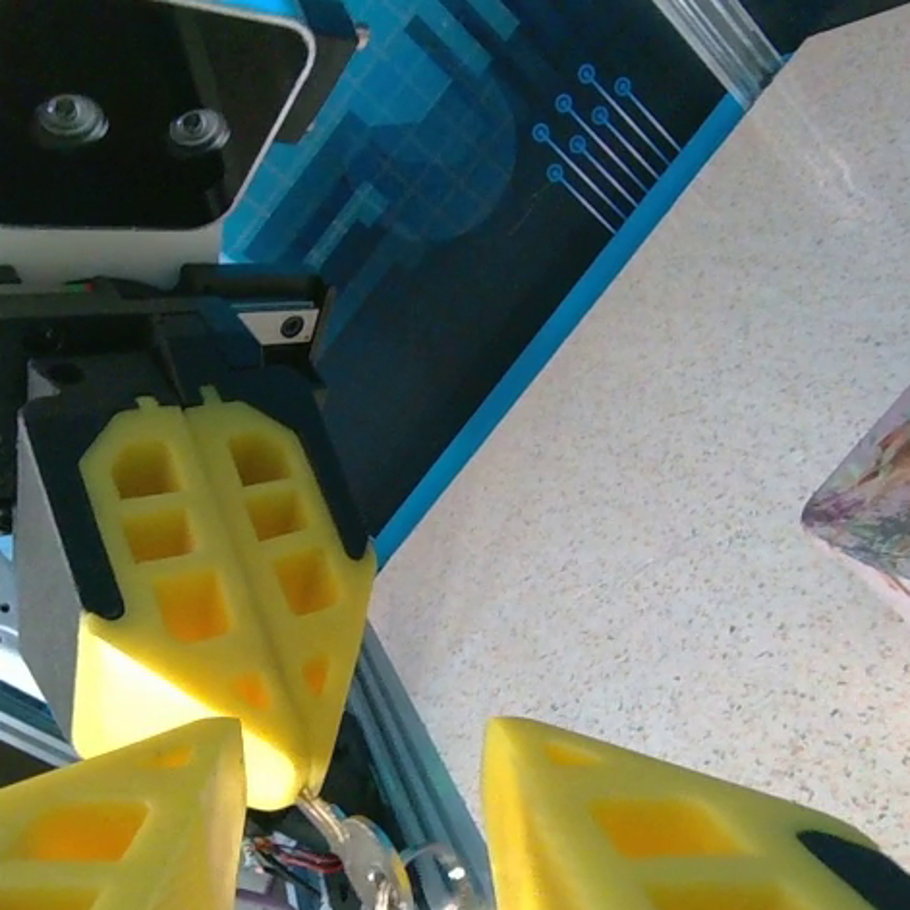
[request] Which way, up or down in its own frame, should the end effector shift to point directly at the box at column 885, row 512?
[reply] down
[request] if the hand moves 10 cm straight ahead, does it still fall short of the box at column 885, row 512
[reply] yes
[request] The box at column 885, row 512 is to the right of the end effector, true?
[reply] yes
